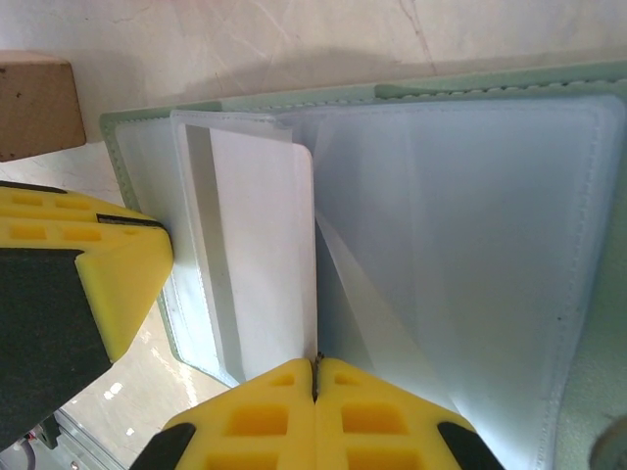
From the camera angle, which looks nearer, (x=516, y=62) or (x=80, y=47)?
(x=516, y=62)

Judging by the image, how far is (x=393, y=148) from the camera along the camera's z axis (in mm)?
81

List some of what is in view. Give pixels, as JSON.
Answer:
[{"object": "clear sleeves", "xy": [470, 245]}]

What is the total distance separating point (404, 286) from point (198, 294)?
0.243ft

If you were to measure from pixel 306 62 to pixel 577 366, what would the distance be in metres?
0.086

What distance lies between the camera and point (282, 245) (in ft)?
0.315

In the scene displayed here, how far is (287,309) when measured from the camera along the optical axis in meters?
0.102

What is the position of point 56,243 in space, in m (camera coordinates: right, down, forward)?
(-0.064, 0.002, 0.096)

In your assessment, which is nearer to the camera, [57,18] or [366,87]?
[366,87]

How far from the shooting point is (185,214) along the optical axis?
0.123 meters

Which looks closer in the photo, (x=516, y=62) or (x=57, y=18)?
(x=516, y=62)

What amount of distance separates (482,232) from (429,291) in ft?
0.065

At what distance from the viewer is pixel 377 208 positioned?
0.089 metres

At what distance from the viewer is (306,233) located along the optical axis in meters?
0.090

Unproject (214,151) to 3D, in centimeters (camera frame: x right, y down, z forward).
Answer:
(-2.5, -2.2, 10.0)

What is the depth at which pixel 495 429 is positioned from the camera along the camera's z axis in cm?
9.6

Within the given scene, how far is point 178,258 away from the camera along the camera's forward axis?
0.134 metres

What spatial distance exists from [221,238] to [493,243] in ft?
0.232
